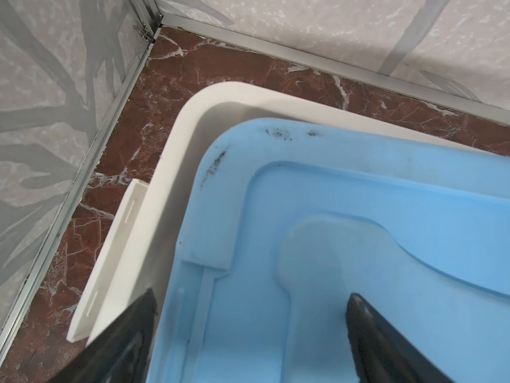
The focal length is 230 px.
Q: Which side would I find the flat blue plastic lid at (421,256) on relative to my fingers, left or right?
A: right
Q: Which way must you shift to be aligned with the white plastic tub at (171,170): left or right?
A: left
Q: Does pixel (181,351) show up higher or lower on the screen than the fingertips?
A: Lower.
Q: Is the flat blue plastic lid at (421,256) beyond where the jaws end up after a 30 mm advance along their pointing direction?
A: No.
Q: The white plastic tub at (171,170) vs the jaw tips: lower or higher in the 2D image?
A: Higher.
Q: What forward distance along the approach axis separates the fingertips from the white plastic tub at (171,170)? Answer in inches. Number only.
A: 2.4
